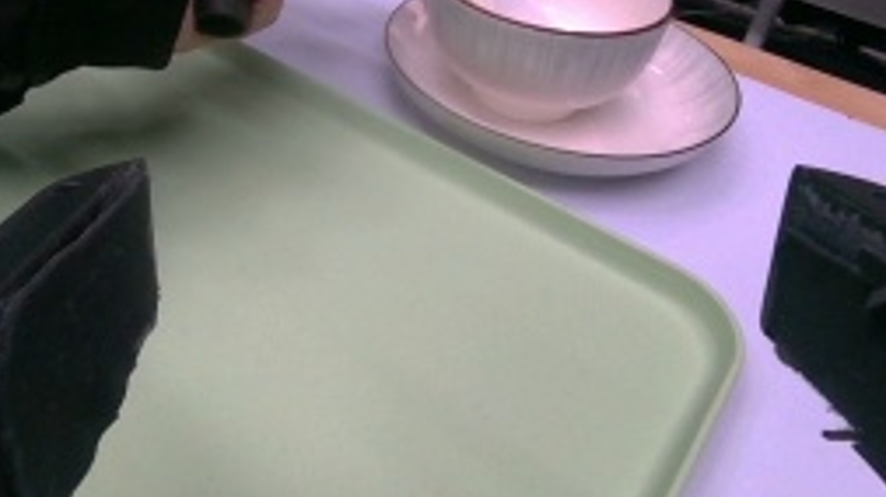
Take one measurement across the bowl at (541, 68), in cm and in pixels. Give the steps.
True span: about 9.8 cm
Edges: (435, 28), (663, 28)
Apparent span = 663 - 435 = 228 px
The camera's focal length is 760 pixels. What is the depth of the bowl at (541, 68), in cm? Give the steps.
Depth = focal length * true span / apparent span = 760 * 9.8 / 228 = 32.7 cm
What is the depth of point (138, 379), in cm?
23.7
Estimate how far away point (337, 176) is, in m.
0.331
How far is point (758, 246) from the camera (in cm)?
32.7
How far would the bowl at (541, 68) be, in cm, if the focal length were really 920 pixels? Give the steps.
Depth = focal length * true span / apparent span = 920 * 9.8 / 228 = 39.5 cm
